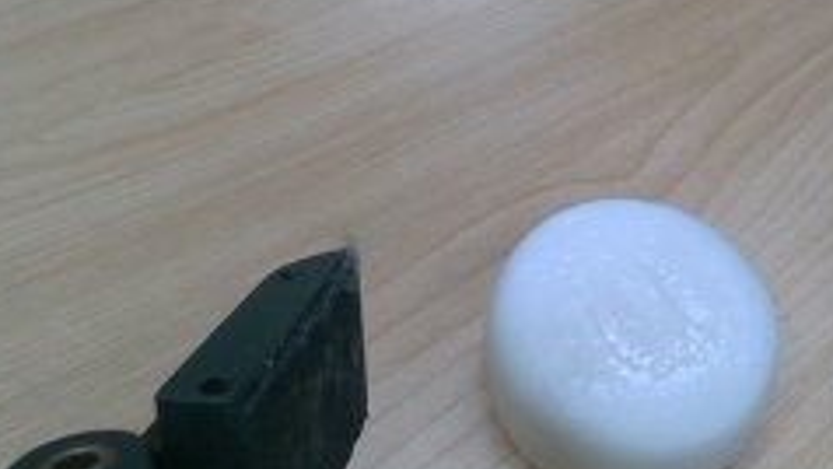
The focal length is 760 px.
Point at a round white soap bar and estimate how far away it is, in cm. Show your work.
Pixel: (635, 334)
Opposite edges: (491, 348), (778, 348)
Size in the image = 778 - 491 = 287 px
True size ≈ 6.1 cm
Depth = focal length * true size / size in the image = 760 * 6.1 / 287 = 16.2 cm
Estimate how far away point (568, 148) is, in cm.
23.0
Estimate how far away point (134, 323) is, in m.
0.193
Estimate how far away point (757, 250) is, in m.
0.214
